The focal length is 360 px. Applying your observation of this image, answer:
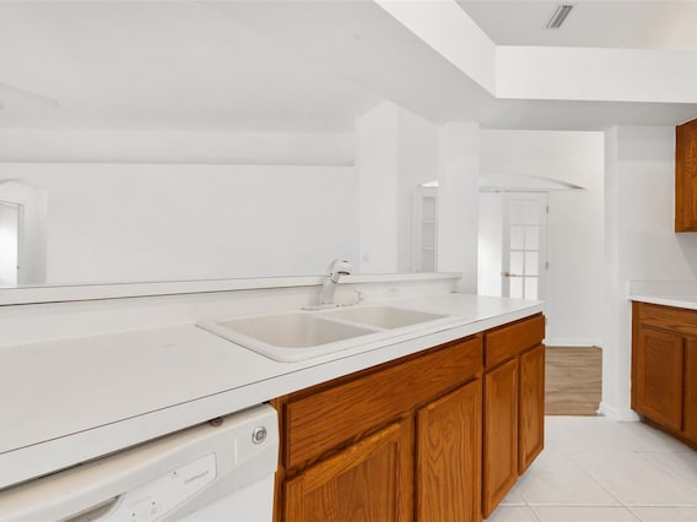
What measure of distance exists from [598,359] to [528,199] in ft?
6.43

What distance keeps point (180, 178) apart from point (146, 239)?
0.72 m

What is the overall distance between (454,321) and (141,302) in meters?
0.99

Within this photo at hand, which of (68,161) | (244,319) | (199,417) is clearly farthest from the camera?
(68,161)

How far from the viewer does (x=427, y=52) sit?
1587 millimetres

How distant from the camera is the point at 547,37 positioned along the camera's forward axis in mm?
2711

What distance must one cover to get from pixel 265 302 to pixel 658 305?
2442 millimetres

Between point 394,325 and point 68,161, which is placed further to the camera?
point 68,161

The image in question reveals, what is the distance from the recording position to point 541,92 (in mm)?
2085

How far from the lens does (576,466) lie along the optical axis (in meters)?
1.92

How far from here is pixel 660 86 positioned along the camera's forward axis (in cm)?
210

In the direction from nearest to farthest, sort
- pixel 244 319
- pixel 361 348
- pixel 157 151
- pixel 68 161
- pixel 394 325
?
pixel 361 348, pixel 244 319, pixel 394 325, pixel 68 161, pixel 157 151

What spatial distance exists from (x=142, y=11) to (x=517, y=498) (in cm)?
338

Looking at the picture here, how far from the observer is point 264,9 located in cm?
134

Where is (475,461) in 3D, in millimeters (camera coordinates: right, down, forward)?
(451, 710, 1260)

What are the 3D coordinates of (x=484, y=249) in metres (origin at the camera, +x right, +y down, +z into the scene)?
(1.71, -0.15, 4.49)

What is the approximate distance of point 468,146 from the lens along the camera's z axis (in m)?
2.38

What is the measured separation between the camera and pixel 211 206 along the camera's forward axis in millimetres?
3576

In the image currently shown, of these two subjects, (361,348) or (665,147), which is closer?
(361,348)

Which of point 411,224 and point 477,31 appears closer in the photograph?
point 477,31

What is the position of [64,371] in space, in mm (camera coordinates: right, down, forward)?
(-556, 218, 712)

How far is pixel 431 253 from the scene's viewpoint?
3.86 metres

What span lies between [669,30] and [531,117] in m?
1.45
